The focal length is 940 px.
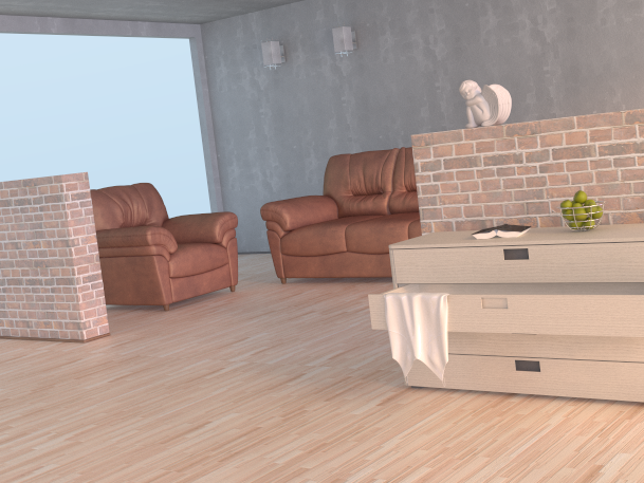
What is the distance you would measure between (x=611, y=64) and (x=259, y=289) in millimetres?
3299

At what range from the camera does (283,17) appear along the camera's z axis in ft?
30.3

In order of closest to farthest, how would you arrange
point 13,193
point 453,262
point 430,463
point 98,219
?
point 430,463 < point 453,262 < point 13,193 < point 98,219

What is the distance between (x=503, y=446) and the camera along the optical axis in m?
3.10

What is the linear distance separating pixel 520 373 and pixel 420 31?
17.4ft

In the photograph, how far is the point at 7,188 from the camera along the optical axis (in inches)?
245

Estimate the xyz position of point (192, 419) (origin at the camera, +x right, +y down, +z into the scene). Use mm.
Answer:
(-529, 730, 3918)

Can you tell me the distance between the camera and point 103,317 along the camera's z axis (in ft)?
20.0

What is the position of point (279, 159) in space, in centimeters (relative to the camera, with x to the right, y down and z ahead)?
(-43, -84, 955)

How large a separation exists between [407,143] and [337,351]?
409cm

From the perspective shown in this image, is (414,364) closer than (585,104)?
Yes

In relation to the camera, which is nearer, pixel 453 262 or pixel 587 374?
pixel 587 374

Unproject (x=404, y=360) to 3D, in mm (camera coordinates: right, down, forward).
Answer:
(322, 465, 3660)

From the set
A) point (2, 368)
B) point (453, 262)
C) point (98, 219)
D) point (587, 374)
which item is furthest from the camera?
point (98, 219)

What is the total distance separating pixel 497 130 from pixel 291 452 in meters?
1.64

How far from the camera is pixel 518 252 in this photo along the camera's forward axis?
140 inches

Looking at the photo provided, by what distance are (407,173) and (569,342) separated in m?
4.06

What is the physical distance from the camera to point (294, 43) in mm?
9206

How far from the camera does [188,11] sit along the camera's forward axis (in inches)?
353

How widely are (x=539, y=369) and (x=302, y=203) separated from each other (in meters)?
4.19

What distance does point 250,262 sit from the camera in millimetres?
9198

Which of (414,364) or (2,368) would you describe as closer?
(414,364)

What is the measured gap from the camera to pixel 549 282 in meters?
3.46
